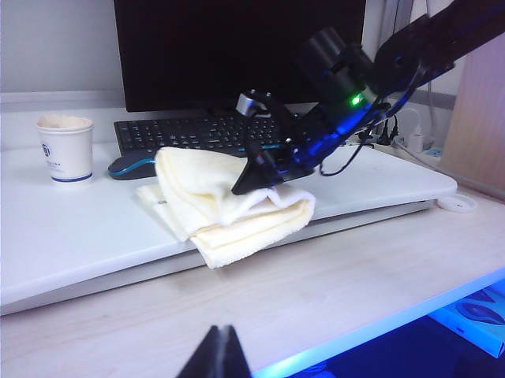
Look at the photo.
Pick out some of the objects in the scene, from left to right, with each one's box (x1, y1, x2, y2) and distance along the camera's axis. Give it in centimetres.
white paper cup: [36, 115, 93, 183], 49.7 cm
black computer mouse: [108, 150, 156, 180], 56.9 cm
black monitor: [114, 0, 365, 111], 67.3 cm
black keyboard: [114, 115, 280, 157], 72.2 cm
white power adapter: [407, 124, 424, 153], 91.0 cm
blue box: [428, 288, 505, 358], 70.4 cm
white round plastic object: [437, 195, 477, 213], 68.3 cm
black computer mouse: [456, 302, 505, 325], 72.1 cm

